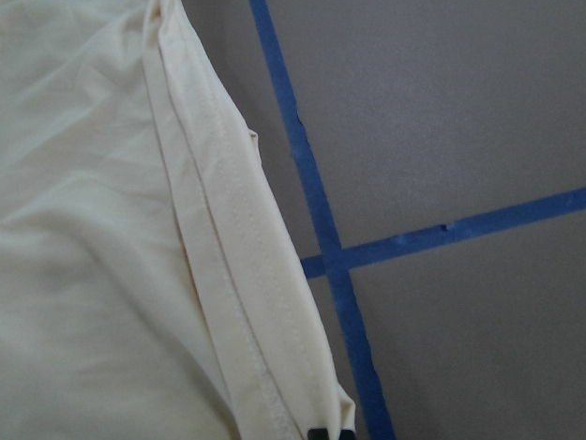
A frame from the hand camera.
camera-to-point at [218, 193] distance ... 19.8 cm
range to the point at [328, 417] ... 15.3 cm
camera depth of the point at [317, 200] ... 21.2 cm
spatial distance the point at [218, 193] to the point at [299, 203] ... 4.0 cm
